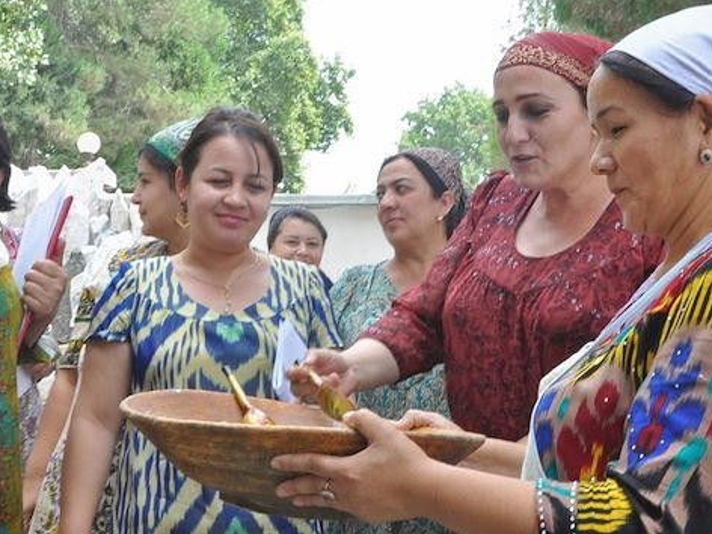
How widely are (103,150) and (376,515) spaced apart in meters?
30.7

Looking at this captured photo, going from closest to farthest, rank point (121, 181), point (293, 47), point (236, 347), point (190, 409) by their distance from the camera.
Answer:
1. point (190, 409)
2. point (236, 347)
3. point (121, 181)
4. point (293, 47)

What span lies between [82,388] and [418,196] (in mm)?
2272

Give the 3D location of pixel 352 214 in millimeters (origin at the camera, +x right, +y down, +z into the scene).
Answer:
(-61, -816, 18795)

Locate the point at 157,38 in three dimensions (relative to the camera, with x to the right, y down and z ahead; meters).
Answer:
(-5.55, -6.39, 33.24)

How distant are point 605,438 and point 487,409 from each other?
3.33ft

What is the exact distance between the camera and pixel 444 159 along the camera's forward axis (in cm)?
524

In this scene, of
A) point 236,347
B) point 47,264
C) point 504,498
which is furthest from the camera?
point 47,264

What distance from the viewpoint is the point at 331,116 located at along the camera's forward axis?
48.8m

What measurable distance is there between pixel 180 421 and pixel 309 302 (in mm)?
1276

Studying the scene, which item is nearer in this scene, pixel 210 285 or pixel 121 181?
pixel 210 285

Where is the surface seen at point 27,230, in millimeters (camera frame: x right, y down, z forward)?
(-1012, -114, 3664)

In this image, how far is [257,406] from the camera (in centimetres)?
257

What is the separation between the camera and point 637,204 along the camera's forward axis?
1.97 m

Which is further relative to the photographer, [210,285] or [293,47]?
[293,47]

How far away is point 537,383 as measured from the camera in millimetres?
2790

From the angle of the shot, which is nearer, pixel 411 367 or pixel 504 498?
pixel 504 498

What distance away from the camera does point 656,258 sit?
8.90ft

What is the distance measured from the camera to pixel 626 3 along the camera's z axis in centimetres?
1022

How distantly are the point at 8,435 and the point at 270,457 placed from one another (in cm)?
150

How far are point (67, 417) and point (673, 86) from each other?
2.77m

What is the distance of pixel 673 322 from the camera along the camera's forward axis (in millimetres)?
1783

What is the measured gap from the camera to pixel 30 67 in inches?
869
